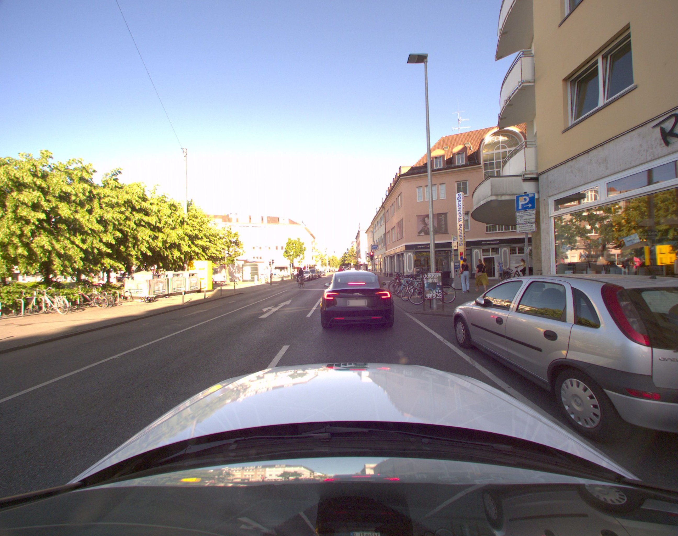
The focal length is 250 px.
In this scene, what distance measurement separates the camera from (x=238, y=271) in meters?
42.4

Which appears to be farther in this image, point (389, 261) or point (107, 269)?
point (389, 261)

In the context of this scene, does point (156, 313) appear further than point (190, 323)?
Yes

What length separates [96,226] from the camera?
11.7 m

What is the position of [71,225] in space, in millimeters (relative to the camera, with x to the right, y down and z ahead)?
(-12609, -1844, 11730)

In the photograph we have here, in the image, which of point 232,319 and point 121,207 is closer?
point 232,319

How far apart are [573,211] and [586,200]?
5.13ft

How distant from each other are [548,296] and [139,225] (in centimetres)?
1877

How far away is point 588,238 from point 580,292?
6.78 metres

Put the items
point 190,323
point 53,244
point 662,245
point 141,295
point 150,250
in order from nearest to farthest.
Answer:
point 662,245
point 190,323
point 53,244
point 141,295
point 150,250

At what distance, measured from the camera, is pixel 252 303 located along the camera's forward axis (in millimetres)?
12137

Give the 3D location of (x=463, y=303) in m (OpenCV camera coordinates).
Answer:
(2.26, 0.70, 4.81)

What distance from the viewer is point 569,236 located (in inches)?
323

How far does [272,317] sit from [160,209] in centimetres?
1348

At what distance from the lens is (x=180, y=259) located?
61.2 ft

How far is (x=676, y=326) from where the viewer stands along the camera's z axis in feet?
6.50

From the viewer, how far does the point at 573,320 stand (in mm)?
2443

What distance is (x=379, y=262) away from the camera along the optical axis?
48.7 metres

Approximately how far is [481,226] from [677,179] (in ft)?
68.7

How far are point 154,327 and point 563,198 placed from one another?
13.4m

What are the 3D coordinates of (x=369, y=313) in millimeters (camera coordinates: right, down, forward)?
(576, 1045, 5764)

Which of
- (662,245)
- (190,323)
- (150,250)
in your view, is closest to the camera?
(662,245)

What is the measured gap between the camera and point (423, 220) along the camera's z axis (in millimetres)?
26697
